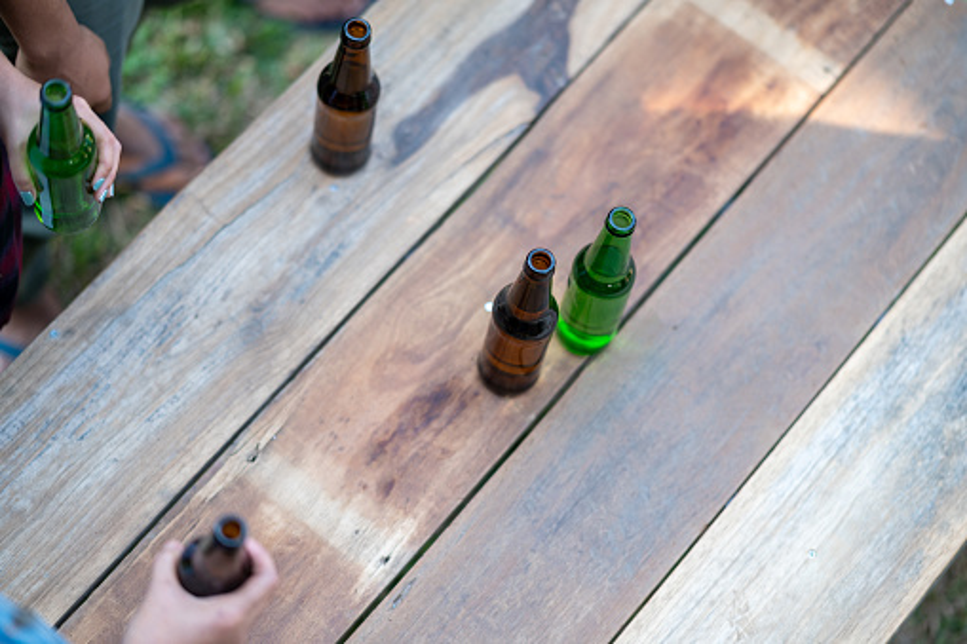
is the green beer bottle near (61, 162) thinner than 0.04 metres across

No.

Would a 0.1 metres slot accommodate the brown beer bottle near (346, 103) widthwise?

Yes.

